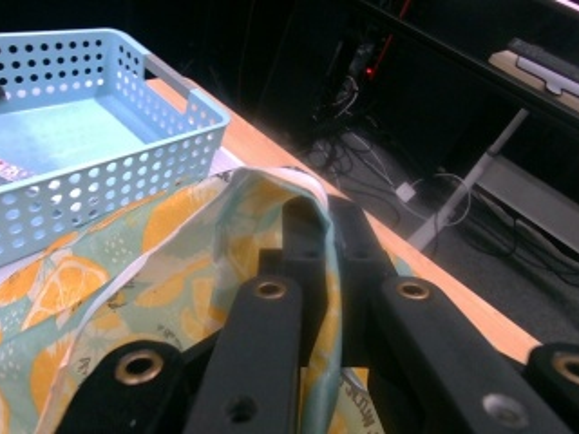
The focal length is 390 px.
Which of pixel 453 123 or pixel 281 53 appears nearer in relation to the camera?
pixel 281 53

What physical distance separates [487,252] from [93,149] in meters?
1.66

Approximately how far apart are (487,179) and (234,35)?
1.11 m

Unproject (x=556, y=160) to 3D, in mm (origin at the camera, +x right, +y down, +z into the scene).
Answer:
(964, -206, 1417)

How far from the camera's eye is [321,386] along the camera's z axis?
0.240 ft

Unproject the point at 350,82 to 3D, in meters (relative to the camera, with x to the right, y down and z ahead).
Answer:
(0.288, -0.640, 1.868)

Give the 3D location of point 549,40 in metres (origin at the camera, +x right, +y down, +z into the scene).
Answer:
(0.902, -0.613, 1.360)

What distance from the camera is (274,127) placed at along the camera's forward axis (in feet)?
5.27

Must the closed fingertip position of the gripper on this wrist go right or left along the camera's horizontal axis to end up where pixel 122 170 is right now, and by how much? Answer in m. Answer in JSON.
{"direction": "left", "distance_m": 0.145}

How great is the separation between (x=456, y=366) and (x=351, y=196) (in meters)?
1.62

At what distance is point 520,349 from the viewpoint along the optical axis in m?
0.42

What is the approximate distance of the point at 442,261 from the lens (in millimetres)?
1549

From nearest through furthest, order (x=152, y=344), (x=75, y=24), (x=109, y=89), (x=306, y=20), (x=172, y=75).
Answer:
(x=152, y=344), (x=172, y=75), (x=109, y=89), (x=75, y=24), (x=306, y=20)

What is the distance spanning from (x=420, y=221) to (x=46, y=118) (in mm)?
1498

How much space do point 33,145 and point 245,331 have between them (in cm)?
43.0

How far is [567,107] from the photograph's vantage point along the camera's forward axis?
2.941 feet

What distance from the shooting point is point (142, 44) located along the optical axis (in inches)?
51.73

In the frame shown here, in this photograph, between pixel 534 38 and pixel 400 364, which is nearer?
pixel 400 364

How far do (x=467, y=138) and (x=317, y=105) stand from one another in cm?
64.2

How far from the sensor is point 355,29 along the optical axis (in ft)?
5.55

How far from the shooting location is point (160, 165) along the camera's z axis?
351mm

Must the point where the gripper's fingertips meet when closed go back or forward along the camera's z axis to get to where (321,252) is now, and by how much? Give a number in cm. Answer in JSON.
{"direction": "back", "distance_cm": 2.9}

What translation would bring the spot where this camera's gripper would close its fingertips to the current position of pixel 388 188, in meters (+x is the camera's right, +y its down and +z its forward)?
(0.436, -0.133, 1.666)

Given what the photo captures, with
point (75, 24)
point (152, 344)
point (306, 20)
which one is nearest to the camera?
point (152, 344)

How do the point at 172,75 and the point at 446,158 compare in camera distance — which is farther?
the point at 446,158

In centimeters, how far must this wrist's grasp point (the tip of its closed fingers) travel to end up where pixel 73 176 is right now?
24.4

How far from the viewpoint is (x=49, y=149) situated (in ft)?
1.31
